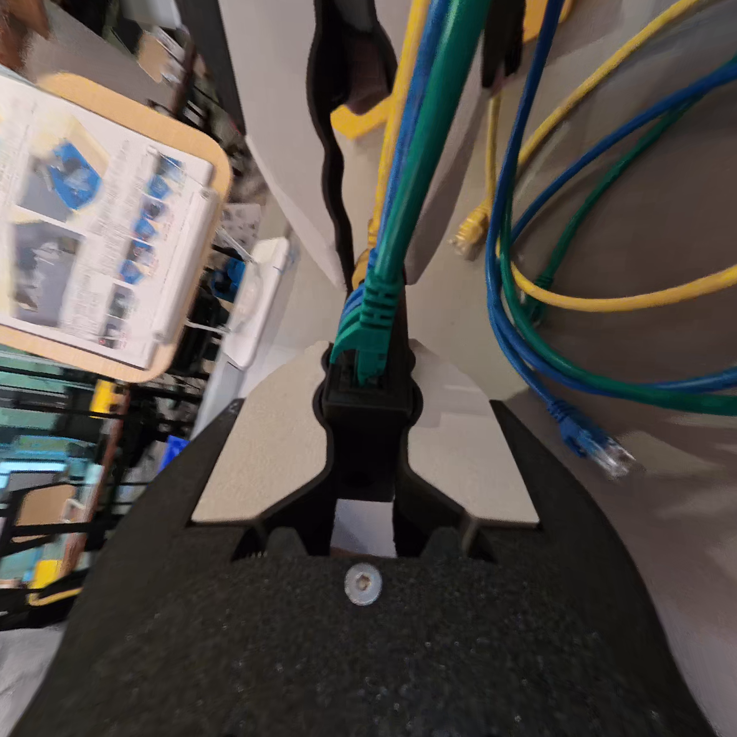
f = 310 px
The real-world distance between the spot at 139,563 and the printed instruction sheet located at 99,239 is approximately 490 mm.
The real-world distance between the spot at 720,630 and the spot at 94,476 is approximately 2758 mm.
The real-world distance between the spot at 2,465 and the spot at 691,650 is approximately 6574 mm.
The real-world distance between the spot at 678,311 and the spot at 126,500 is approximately 5017 mm.
